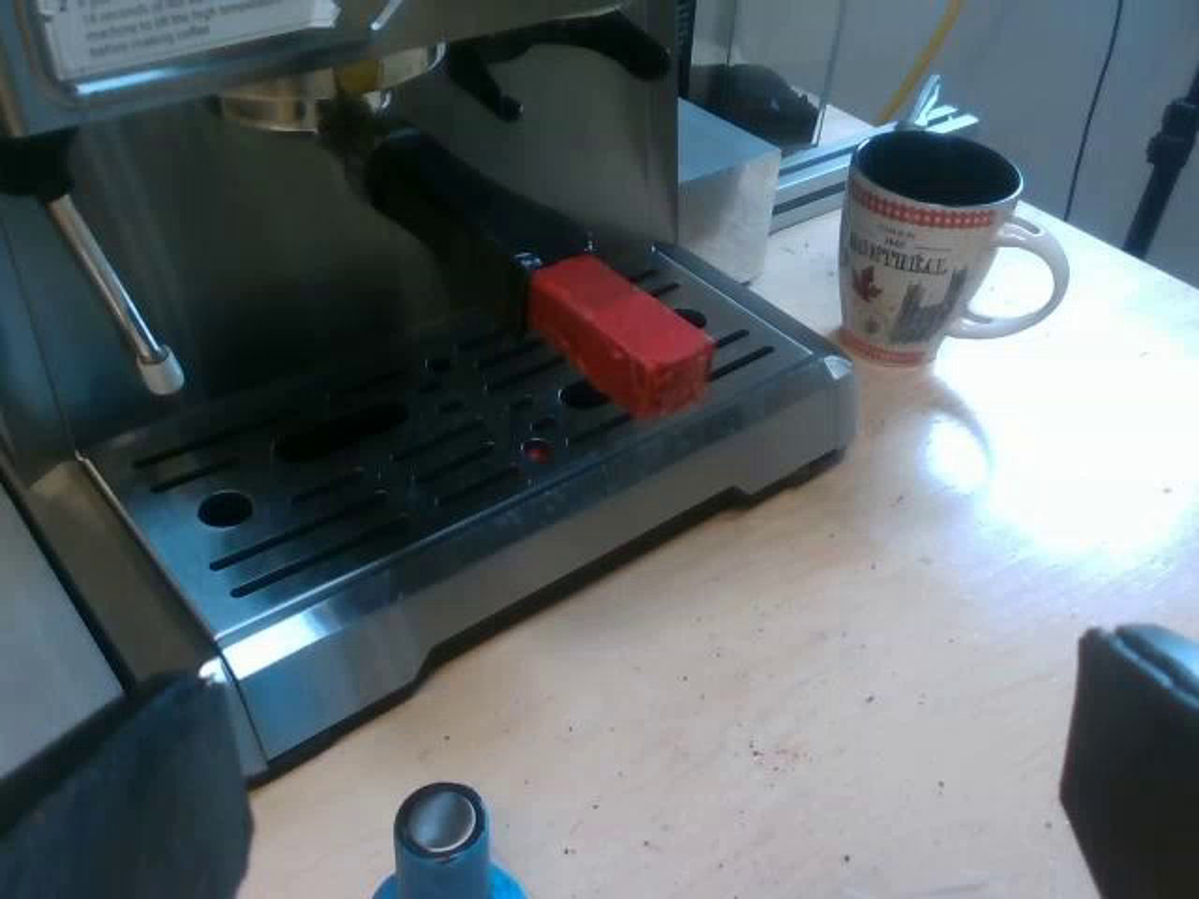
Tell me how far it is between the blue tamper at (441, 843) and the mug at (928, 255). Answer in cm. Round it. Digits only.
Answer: 37
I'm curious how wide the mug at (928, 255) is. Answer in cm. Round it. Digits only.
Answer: 10
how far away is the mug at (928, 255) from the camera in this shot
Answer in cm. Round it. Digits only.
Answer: 55
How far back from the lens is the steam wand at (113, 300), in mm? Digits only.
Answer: 384
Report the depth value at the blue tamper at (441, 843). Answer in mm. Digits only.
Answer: 296
